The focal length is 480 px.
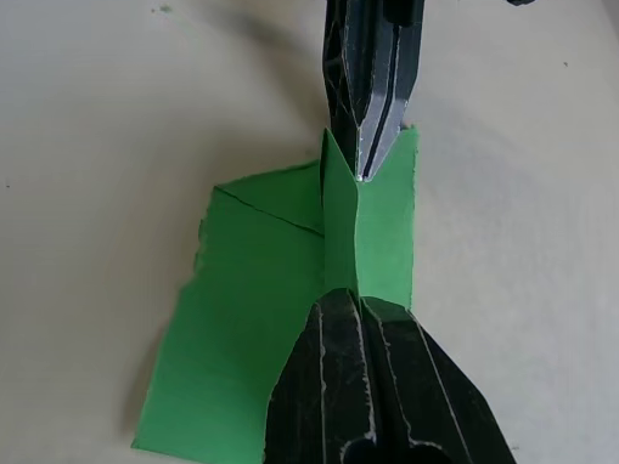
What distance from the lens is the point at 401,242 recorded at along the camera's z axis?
163 millimetres

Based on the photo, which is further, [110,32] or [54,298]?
[110,32]

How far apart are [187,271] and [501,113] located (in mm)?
181

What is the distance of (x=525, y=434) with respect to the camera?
149 mm

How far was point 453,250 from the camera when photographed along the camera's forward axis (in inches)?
6.80

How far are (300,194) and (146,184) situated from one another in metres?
0.047

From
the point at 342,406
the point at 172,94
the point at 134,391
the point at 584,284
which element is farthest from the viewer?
the point at 584,284

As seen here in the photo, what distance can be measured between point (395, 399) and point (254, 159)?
0.105 meters

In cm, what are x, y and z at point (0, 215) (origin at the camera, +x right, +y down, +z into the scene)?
(-7.0, -0.4, 11.0)

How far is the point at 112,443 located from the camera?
9.8 cm

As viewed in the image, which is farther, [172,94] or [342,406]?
[172,94]

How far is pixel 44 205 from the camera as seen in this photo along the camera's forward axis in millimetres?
115

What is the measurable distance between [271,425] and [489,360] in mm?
116

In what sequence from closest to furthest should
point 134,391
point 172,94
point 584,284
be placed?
point 134,391, point 172,94, point 584,284

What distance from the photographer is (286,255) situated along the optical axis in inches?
5.46

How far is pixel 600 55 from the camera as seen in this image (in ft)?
1.112

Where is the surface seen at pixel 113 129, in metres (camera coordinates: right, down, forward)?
(-0.054, -0.028, 0.134)

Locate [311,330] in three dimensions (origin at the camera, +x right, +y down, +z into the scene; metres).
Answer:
(0.000, 0.017, 0.080)

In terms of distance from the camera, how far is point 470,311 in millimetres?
163

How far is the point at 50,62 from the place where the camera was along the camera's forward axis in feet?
0.444

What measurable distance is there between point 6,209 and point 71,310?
0.028 meters

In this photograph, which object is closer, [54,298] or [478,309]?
[54,298]

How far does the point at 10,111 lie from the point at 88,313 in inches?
2.27
